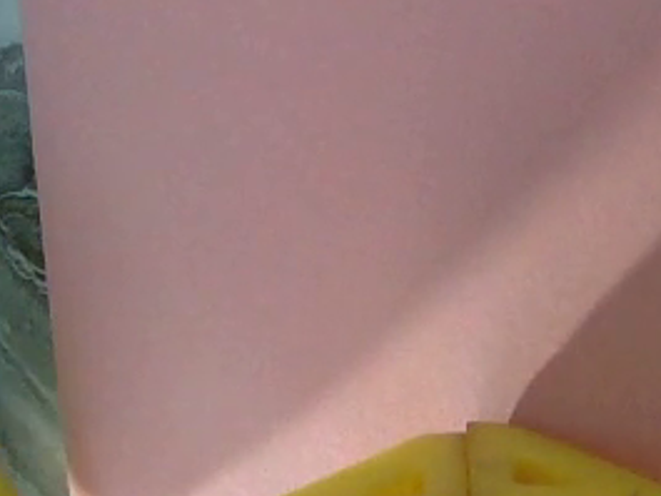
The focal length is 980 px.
How far apart are the surface at (582, 265) and the surface at (138, 120) in real space, point to point? -> 2.4 inches
Can you tell how far the surface at (527, 337) is from the camera? -> 3.5 inches
From where the camera stands, is the surface at (657, 195) or the surface at (48, 325) closer? -> the surface at (657, 195)
Please determine whether the surface at (138, 120) is closer to the camera than the surface at (582, 265). (Y/N) -> N
How far does the camera sit from the surface at (305, 327)? -> 4.3 inches
